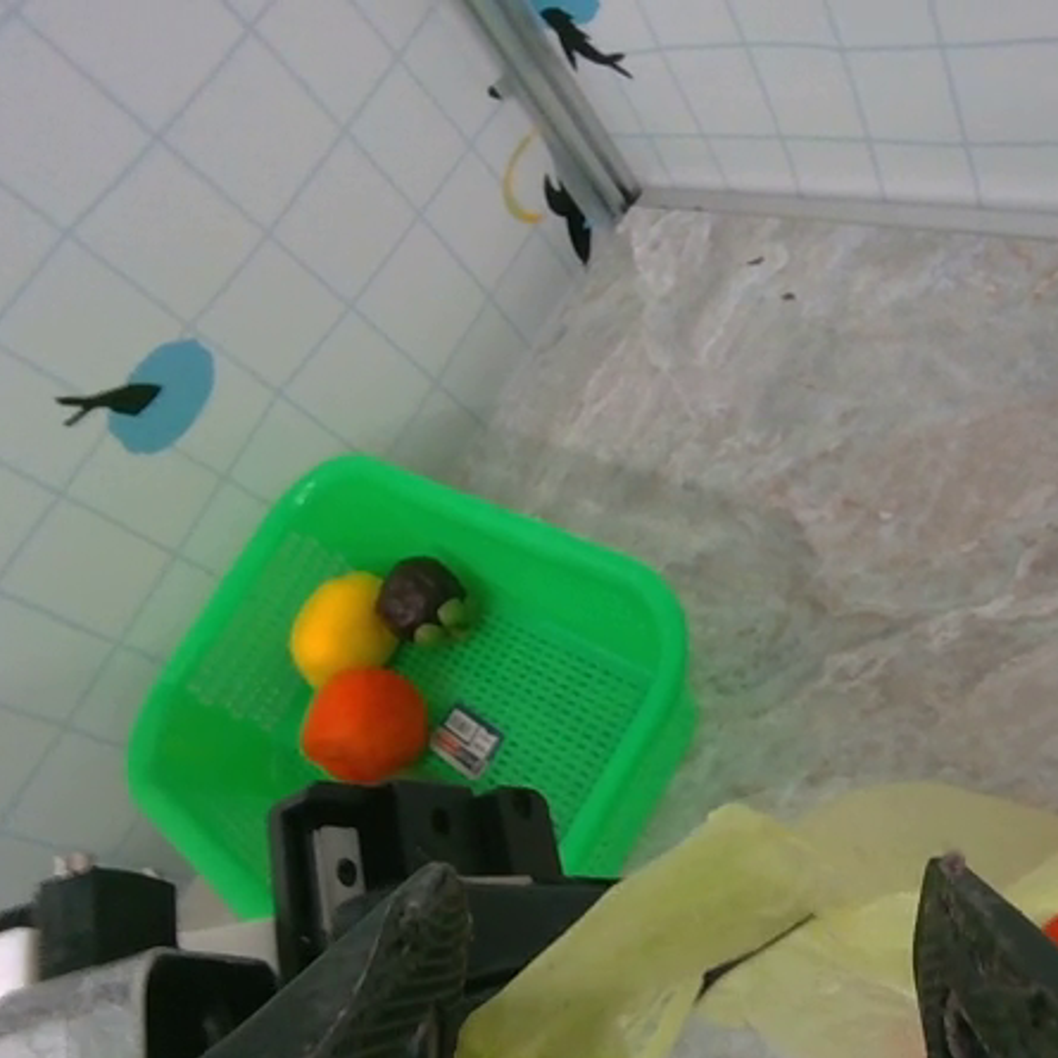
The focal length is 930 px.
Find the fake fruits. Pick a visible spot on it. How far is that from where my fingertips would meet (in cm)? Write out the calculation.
Where the fingertips would meet: pixel (690, 912), depth ≈ 9.5 cm
Fake fruits: pixel (364, 726), depth ≈ 56.6 cm
Ahead = object depth − fingertip depth = 56.6 − 9.5 = 47.1 cm
Right of the fingertips ≈ -18.8 cm
Down from the fingertips ≈ 5.9 cm
Distance = √(ahead² + right² + down²) = √(47.1² + (-18.8)² + 5.9²) = 51.1 cm
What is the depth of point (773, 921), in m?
0.17
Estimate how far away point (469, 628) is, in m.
0.64
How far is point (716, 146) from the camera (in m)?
0.73
